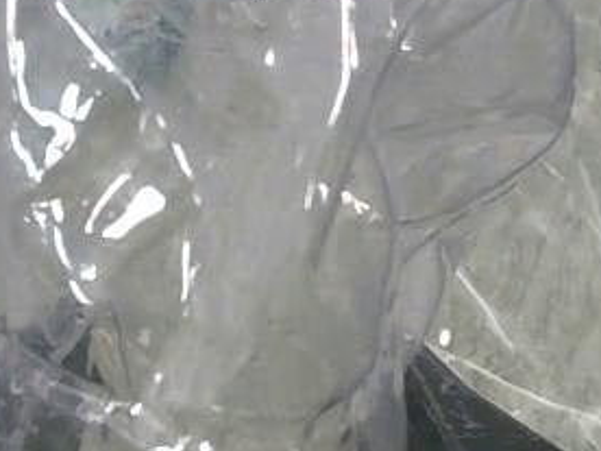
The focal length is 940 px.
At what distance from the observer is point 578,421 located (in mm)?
439

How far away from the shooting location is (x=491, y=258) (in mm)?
464

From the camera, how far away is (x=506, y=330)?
0.452 metres

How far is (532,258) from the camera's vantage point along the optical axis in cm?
46.6

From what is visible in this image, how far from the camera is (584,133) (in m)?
0.494

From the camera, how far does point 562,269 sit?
46.6 cm

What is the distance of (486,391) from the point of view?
440 millimetres
